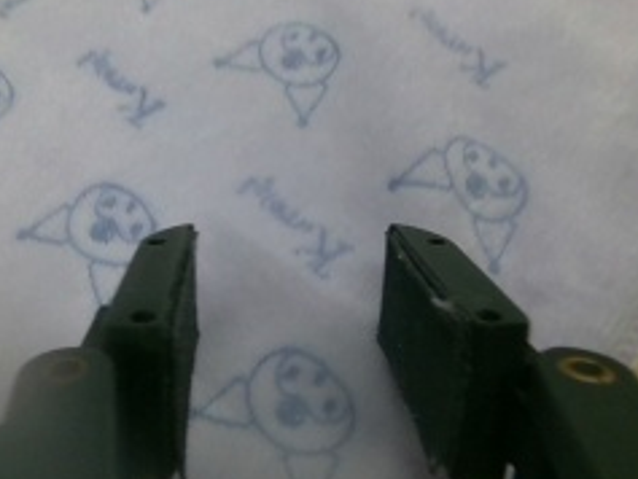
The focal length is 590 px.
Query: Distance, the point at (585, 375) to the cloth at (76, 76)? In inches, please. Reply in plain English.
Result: The 3D distance between the point at (585, 375) and the cloth at (76, 76) comes to 5.7 in.
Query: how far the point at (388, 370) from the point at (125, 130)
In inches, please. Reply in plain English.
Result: The segment joining the point at (388, 370) and the point at (125, 130) has a length of 3.7 in.
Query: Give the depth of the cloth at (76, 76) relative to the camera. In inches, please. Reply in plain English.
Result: The camera sees the cloth at (76, 76) at a depth of 6.2 in.
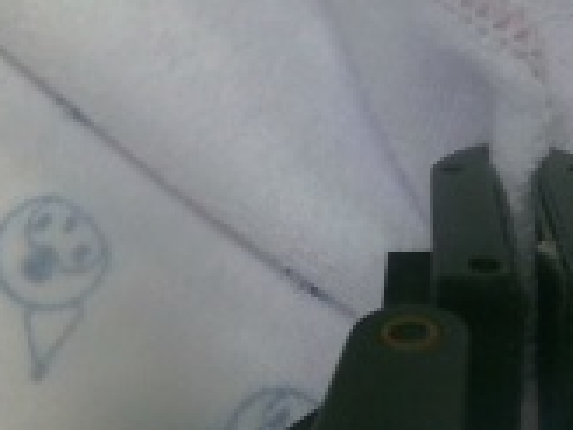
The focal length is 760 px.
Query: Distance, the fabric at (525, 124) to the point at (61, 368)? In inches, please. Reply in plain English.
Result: The 3D distance between the fabric at (525, 124) and the point at (61, 368) comes to 3.0 in.
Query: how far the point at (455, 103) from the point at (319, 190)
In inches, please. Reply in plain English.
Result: The segment joining the point at (455, 103) and the point at (319, 190) has a length of 1.0 in.
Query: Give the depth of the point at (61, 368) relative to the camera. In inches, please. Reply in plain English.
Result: The camera sees the point at (61, 368) at a depth of 4.8 in.
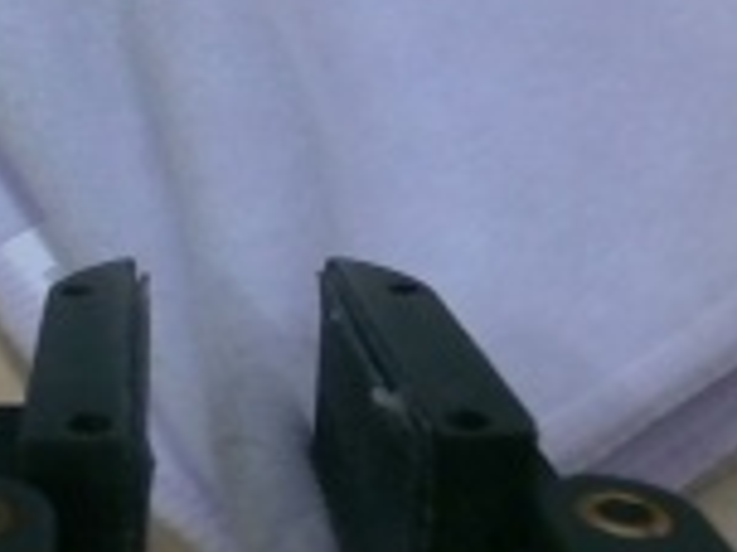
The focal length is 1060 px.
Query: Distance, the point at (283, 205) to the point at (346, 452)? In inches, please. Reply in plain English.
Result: The 3D distance between the point at (283, 205) and the point at (346, 452) comes to 3.0 in.
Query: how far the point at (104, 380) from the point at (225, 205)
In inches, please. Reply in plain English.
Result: The segment joining the point at (104, 380) and the point at (225, 205) has a length of 3.4 in.
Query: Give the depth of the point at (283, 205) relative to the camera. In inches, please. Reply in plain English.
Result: The camera sees the point at (283, 205) at a depth of 6.5 in.
